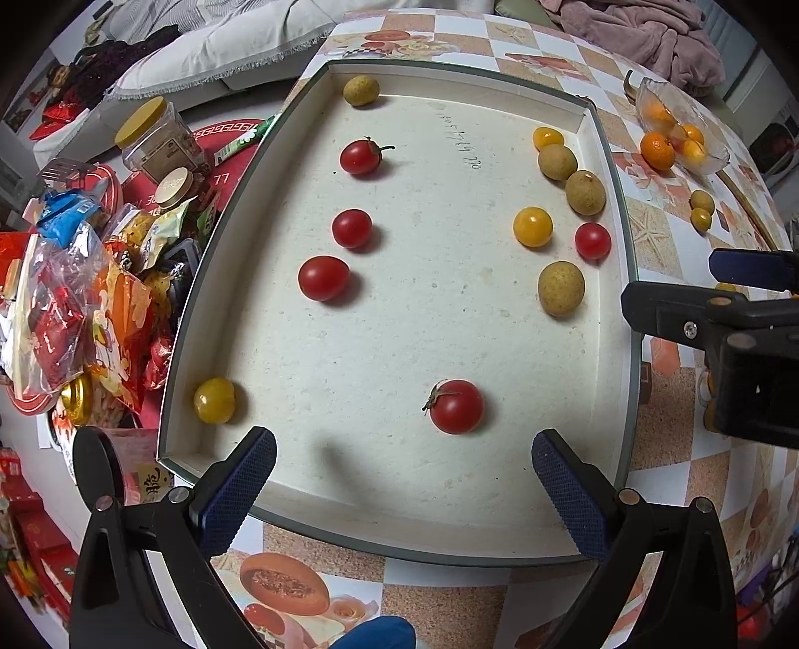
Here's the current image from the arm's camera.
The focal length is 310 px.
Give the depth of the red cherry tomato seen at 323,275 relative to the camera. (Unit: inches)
5.2 inches
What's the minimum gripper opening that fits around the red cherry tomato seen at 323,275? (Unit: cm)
2.3 centimetres
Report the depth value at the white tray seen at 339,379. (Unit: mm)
142 millimetres
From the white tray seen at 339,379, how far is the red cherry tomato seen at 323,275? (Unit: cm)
4.9 centimetres
